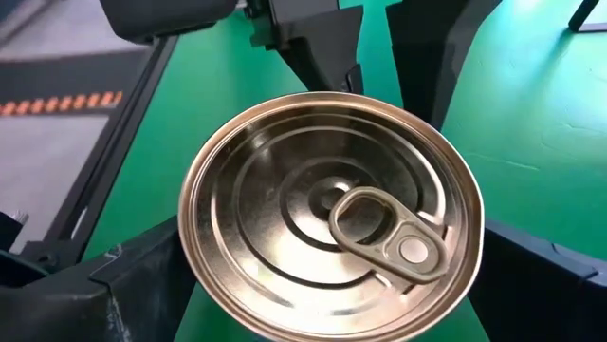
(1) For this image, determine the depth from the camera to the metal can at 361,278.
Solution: 3.1 inches
